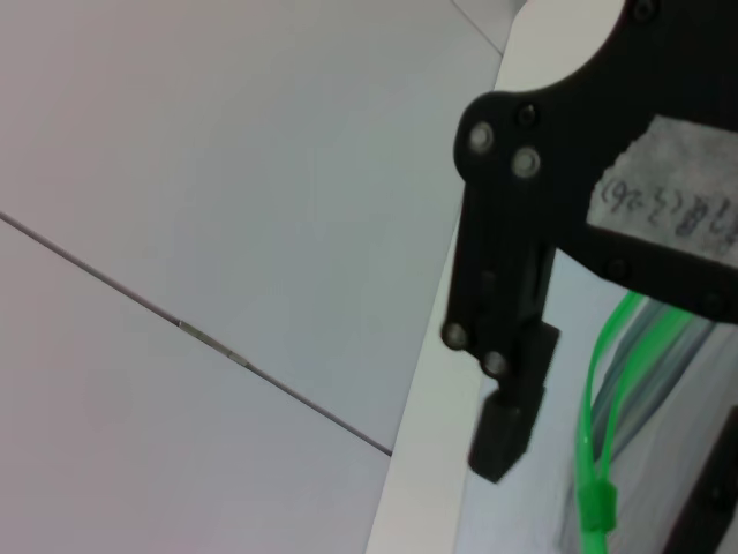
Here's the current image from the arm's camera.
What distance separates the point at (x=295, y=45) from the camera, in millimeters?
Around 486 mm.
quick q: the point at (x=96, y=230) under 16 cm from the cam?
no
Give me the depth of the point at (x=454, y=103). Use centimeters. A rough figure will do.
It's roughly 62 cm from the lens.
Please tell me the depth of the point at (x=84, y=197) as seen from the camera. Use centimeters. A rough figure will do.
36 cm or so.
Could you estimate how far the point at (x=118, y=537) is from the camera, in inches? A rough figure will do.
Looks like 13 in.
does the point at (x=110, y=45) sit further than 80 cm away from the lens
no
